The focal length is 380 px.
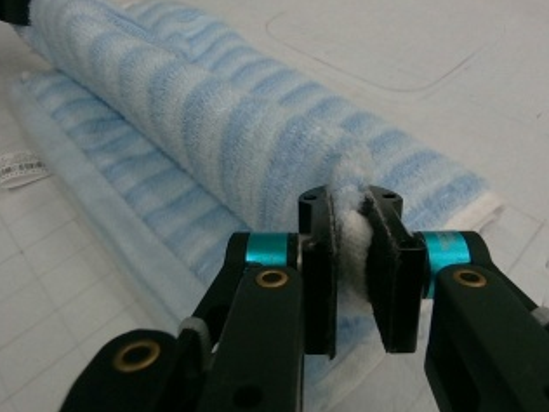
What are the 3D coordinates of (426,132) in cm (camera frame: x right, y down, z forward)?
(8.2, -3.9, 19.6)

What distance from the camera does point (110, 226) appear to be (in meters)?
0.172

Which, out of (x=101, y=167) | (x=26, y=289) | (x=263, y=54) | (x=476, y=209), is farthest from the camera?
(x=263, y=54)

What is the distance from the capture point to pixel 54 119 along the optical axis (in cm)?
22.0

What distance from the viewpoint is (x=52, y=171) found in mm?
203

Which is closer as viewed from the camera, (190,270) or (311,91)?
(190,270)

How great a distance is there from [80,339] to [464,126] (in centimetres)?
20.4

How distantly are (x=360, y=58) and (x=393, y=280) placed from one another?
0.687 ft

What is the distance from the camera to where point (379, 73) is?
235mm

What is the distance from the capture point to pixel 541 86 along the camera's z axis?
0.213m

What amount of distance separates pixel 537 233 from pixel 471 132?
67 millimetres

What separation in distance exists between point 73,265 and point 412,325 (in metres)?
0.143

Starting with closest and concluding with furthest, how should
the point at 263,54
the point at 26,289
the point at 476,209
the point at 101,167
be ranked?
the point at 476,209
the point at 26,289
the point at 101,167
the point at 263,54

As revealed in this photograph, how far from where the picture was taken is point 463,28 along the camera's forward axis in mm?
262

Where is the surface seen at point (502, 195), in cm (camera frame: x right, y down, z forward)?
(10.5, -0.5, 16.5)

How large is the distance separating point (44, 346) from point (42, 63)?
21.8 centimetres

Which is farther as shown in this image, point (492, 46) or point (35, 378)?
point (492, 46)

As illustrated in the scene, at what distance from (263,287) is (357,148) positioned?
2.50 inches

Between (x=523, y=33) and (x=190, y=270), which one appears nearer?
(x=190, y=270)

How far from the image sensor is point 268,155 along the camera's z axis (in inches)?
4.77

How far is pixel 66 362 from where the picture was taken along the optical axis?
139mm

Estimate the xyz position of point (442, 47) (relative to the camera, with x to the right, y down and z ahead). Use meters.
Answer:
(0.115, -0.109, 0.249)

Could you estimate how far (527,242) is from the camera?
0.149 meters
